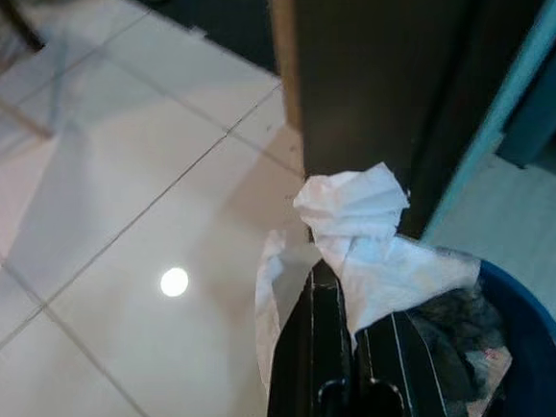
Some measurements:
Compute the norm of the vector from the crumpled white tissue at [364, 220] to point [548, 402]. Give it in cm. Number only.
51.5
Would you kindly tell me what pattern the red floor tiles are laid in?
The floor tiles are white, not red.
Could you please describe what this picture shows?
A black gripper holds a crumpled white tissue near a blue bin-like container, with a glossy white tiled floor to the left.
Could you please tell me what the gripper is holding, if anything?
It is holding a crumpled, white tissue-like piece.
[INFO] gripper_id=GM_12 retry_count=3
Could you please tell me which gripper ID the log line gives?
The gripper ID is GM_12.
